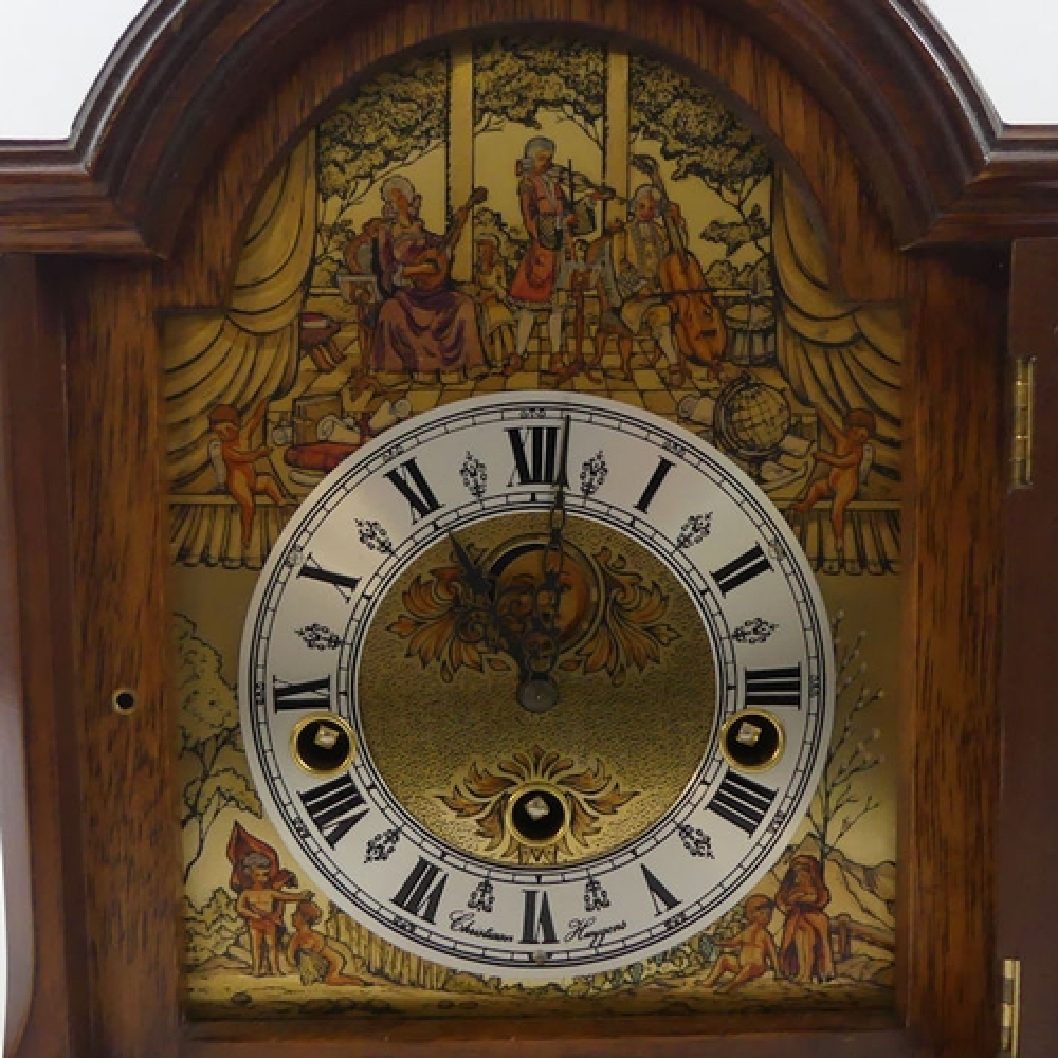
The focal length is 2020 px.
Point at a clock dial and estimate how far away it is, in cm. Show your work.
Location: (536, 684)
Edges: (244, 671), (832, 701)
Apparent span = √((832 - 244)² + (701 - 671)²) = 589 px
Physical span ≈ 14.5 cm
Depth = focal length · physical span / apparent span = 2020 · 14.5 / 589 = 49.7 cm
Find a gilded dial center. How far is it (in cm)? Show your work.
Location: (563, 644)
Edges: (360, 682), (712, 699)
Apparent span = √((712 - 360)² + (699 - 682)²) = 352 px
Physical span ≈ 8.7 cm
Depth = focal length · physical span / apparent span = 2020 · 8.7 / 352 = 49.9 cm
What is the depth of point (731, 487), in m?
0.495
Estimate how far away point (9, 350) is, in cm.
47.3
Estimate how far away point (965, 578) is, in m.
0.489
